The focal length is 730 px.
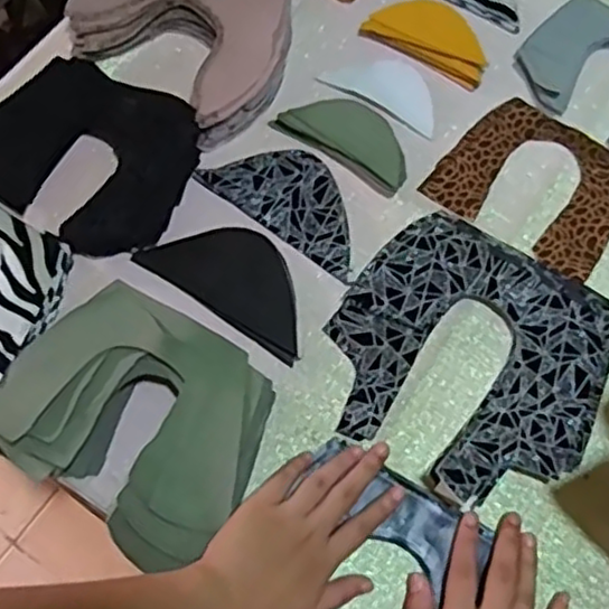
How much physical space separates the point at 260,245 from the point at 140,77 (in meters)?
0.192

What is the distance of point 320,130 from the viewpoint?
597 mm

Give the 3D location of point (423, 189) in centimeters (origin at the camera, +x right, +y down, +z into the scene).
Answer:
(9.6, -9.3, 58.9)

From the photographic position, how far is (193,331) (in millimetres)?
517

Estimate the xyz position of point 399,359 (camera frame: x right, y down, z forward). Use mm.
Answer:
(70, 41, 541)

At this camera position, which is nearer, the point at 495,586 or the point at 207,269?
the point at 495,586

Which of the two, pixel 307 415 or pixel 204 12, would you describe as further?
pixel 204 12

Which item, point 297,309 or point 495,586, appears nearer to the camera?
point 495,586

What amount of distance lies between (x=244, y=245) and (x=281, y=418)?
138mm

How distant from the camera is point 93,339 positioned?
516 millimetres

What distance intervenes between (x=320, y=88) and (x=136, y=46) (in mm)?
162

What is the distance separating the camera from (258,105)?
60.4 cm

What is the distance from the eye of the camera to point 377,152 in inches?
23.13

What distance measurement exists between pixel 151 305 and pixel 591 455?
32.8 cm

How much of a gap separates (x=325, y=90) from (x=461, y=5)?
153 millimetres

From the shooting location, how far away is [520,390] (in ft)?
1.705

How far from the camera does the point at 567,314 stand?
534 millimetres

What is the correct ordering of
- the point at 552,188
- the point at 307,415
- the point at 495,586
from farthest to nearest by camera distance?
1. the point at 552,188
2. the point at 307,415
3. the point at 495,586

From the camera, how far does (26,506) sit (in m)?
1.214

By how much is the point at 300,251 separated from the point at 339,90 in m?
0.147

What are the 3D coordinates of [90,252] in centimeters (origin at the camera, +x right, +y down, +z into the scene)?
(-16.5, -4.0, 57.1)

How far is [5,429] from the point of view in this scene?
49.6 centimetres

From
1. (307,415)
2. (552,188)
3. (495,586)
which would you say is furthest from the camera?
(552,188)
